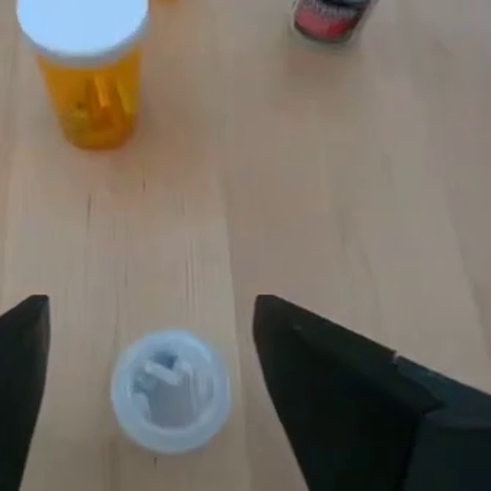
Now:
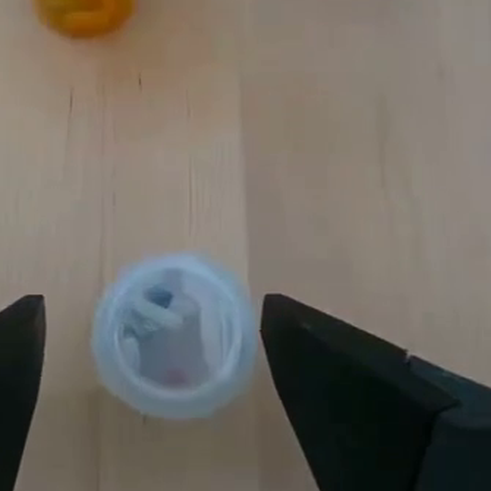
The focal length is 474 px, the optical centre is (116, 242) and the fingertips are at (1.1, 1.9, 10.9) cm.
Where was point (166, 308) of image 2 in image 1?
[169, 368]
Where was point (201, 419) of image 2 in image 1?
[197, 451]
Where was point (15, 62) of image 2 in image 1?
[45, 171]
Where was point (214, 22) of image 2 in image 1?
[202, 136]
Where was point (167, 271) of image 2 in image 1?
[168, 342]
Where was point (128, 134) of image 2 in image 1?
[135, 229]
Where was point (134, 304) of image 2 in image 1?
[142, 366]
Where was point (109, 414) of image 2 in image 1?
[126, 457]
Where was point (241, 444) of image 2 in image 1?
[233, 477]
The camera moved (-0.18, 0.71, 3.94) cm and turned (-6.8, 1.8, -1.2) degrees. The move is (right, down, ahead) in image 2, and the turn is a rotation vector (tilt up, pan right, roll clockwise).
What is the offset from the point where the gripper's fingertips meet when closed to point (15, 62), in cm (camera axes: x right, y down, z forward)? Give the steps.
Same point in image 1: (45, 171)
Lens distortion: small
Corrected for the turn = (45, 171) rotated by (6.8, -1.8, 1.2) degrees = (30, 110)
Disparity in y = 110 - 62 = 48 px
Pixels from centre = 110 - 242 = -132 px
Depth = (focal length × move down - pixels from centre × move ahead) / disparity = (474 × 0.71 - (-132) × 3.94) / 48 = (336.54 - (-520.08)) / 48 = 856.62 / 48 = 17.8 cm
Right of the camera = (x - centre x) × depth / focal length = (15 - 116) × 17.8 / 474 = -3.8 cm
Down from the camera = (y - centre y) × depth / focal length = (62 - 242) × 17.8 / 474 = -6.8 cm
Offset = (right, down, depth) - fingertips = (-3.8, -6.8, 17.8) - (1.1, 1.9, 10.9) = (-4.9, -8.7, 6.9) cm
Between the fingers? no
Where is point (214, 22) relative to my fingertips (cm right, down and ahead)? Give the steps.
Same point in image 1: (202, 136)
Lens distortion: small
Corrected for the turn = (202, 136) rotated by (6.8, -1.8, 1.2) degrees = (192, 78)
Disparity in y = 78 - 22 = 56 px
Pixels from centre = 78 - 242 = -164 px
Depth = (focal length × move down - pixels from centre × move ahead) / disparity = (474 × 0.71 - (-164) × 3.94) / 56 = (336.54 - (-646.16)) / 56 = 982.7 / 56 = 17.5 cm
Right of the camera = (x - centre x) × depth / focal length = (214 - 116) × 17.5 / 474 = 3.6 cm
Down from the camera = (y - centre y) × depth / focal length = (22 - 242) × 17.5 / 474 = -8.1 cm
Offset = (right, down, depth) - fingertips = (3.6, -8.1, 17.5) - (1.1, 1.9, 10.9) = (2.5, -10.0, 6.6) cm
Between the fingers? no
